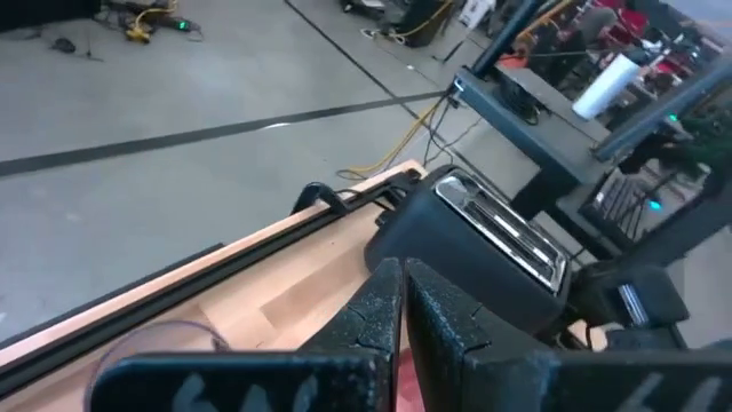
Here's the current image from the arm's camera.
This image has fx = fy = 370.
How far does the camera sit from the spot at [575, 128], in m?
Answer:
1.13 m.
Tell me how far it is between the spot at [379, 38] and the spot at [575, 128]. Answer in m.
Answer:
3.45 m.
What's the camera's distance to the spot at [142, 251], in m?
Answer:
1.32 m.
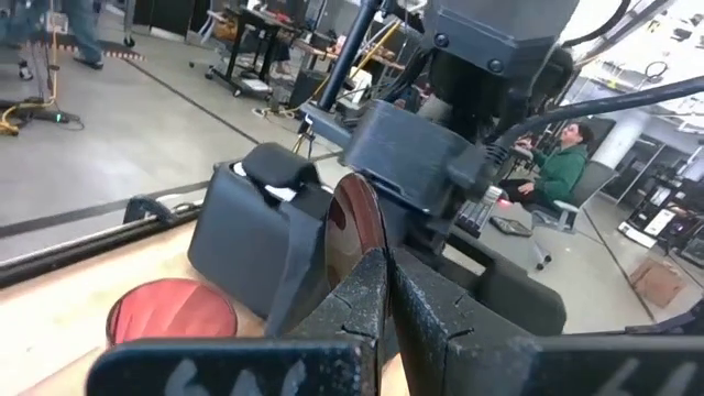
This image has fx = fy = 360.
How far does the camera sit from the spot at [507, 213], in m?
Answer:
1.46 m.
Tell me how far it is between the spot at [147, 167] and the spot at [320, 276]. Answer in m.
Answer:
2.53 m.
What's the camera's distance to the spot at [147, 167], in m?
Answer:
2.33 m.
